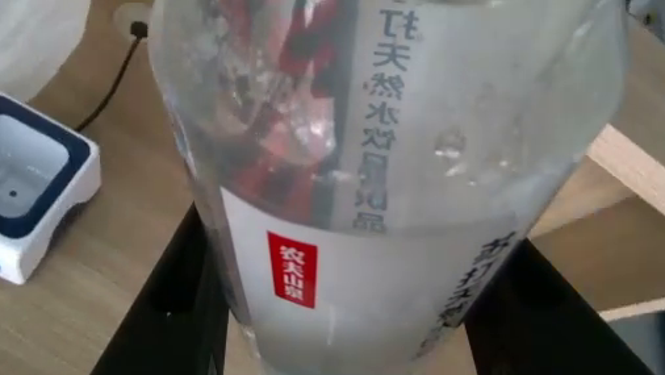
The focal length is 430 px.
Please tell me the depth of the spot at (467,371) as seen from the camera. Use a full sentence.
The estimated depth of the spot at (467,371) from the camera is 19.7 in.
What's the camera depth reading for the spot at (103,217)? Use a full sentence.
Along the camera's viewing axis, the spot at (103,217) is 15.0 in out.
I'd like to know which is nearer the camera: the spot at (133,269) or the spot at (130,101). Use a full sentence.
Of the spot at (133,269) and the spot at (130,101), the lower depth value goes to the spot at (133,269).
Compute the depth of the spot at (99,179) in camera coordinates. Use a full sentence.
The depth of the spot at (99,179) is 15.2 in.
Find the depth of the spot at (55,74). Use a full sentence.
Measured from the camera, the spot at (55,74) is 16.5 in away.
